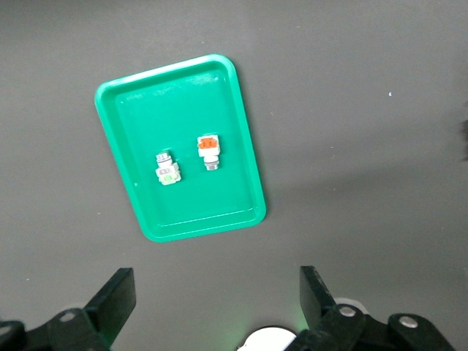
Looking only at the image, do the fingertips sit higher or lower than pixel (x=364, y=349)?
Higher.
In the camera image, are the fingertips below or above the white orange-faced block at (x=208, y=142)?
Below.
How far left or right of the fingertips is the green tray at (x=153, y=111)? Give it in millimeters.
147 mm left.
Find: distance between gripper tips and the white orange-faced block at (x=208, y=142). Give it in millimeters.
Approximately 384 mm.
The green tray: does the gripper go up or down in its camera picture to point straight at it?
Up.
